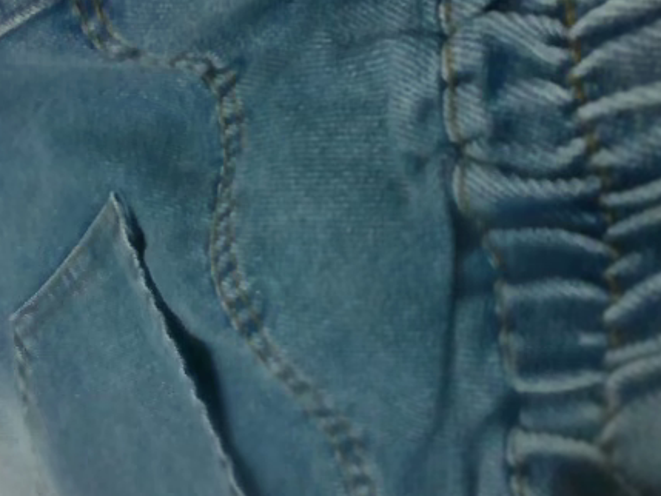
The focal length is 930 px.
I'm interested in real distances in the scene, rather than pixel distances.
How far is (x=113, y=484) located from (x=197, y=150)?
0.120 m

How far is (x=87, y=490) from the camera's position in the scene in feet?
0.940

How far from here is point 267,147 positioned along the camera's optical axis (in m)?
0.179

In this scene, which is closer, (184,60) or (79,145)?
(184,60)

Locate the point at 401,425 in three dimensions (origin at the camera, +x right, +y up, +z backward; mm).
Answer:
(13, -32, -170)

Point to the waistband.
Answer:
(593, 210)

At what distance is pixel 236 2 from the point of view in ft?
0.535

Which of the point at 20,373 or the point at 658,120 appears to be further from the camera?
the point at 20,373

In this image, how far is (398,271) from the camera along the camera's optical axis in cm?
15.6

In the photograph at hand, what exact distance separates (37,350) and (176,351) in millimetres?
91

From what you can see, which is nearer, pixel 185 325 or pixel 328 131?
pixel 328 131

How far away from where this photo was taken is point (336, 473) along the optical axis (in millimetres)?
189

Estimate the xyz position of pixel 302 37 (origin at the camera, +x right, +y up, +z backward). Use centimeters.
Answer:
(-0.5, 3.7, -16.8)

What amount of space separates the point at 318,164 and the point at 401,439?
0.173 feet

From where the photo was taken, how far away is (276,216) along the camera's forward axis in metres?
0.174

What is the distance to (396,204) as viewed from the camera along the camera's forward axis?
0.504 feet

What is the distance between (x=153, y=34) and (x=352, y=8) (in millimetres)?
42

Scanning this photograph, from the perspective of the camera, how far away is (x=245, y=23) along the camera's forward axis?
0.173 meters
